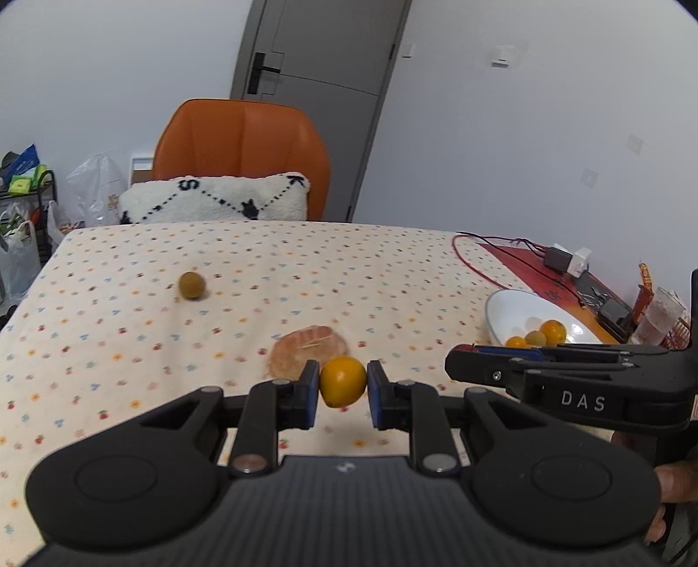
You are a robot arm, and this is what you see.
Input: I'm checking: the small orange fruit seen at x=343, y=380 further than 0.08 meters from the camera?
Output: yes
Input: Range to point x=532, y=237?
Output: 0.981 meters
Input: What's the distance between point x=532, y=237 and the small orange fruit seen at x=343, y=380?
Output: 1.086 meters
